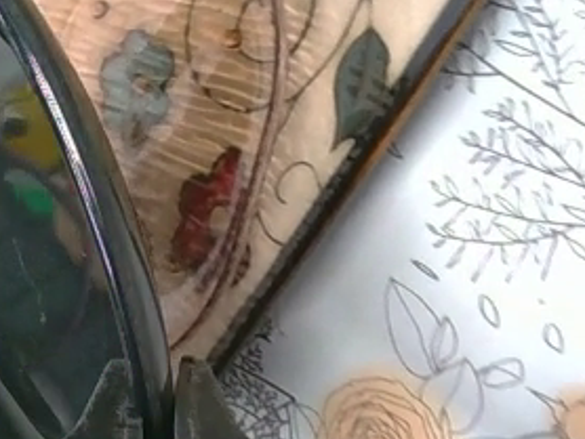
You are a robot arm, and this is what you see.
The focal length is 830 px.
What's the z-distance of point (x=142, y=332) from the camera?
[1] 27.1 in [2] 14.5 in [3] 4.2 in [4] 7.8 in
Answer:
3
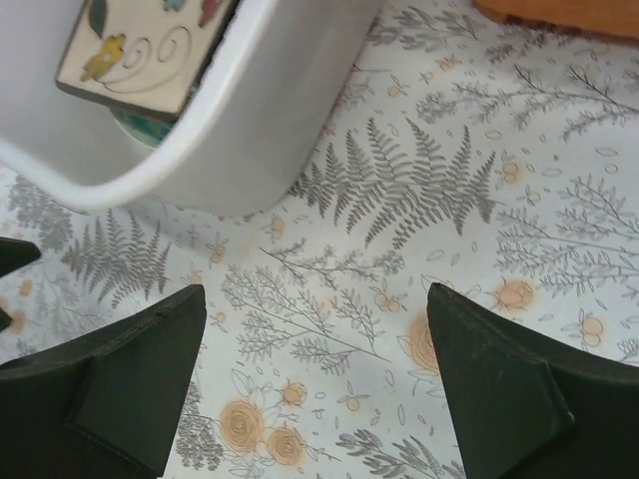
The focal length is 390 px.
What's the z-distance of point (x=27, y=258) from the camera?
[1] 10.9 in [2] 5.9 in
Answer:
1
